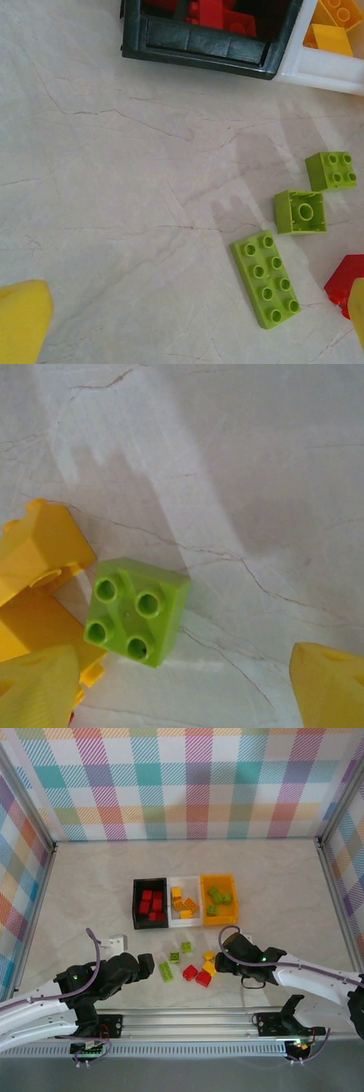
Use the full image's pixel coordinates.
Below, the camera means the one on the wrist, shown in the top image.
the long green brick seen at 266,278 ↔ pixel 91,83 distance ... 19.0 cm
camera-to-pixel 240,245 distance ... 21.1 cm
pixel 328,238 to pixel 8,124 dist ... 25.5 cm
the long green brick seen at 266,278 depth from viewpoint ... 20.8 cm
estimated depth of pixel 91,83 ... 22.1 cm
